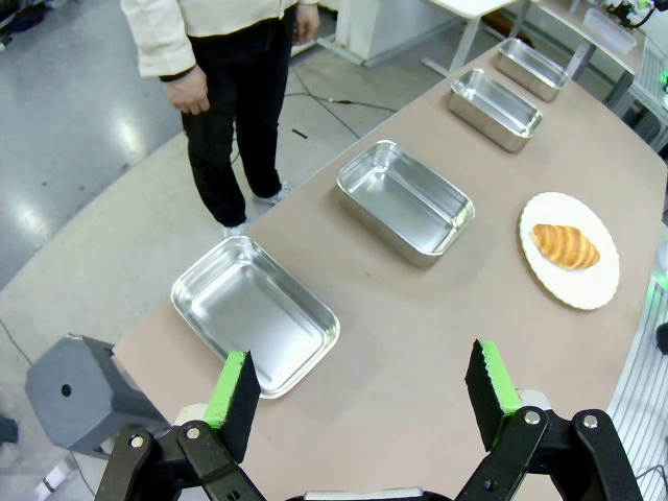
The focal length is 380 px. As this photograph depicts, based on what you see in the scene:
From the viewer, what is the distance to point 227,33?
612 millimetres

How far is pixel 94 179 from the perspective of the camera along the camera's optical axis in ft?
4.90

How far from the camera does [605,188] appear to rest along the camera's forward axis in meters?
0.68

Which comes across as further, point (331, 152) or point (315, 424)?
point (331, 152)

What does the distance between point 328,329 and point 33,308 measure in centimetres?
145.3

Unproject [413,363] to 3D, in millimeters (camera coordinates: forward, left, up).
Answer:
(473, -94, -123)

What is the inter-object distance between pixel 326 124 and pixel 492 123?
1339 millimetres

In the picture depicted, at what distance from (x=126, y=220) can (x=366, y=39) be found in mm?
1621

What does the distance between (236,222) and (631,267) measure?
3.746 ft

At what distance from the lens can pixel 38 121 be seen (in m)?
1.64

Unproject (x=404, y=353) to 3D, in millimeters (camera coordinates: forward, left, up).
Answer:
(478, -82, -109)

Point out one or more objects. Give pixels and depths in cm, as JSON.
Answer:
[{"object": "grey stool", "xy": [78, 391], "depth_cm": 53.2}, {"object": "bread", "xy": [564, 245], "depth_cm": 53.9}]

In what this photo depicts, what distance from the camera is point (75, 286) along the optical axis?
1253 mm

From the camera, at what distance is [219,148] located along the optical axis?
0.90 metres

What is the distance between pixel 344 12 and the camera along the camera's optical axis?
1860 mm

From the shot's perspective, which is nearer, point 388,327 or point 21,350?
point 388,327

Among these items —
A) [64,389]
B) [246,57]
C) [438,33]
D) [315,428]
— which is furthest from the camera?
[438,33]

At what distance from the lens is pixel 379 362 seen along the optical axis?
46.9cm
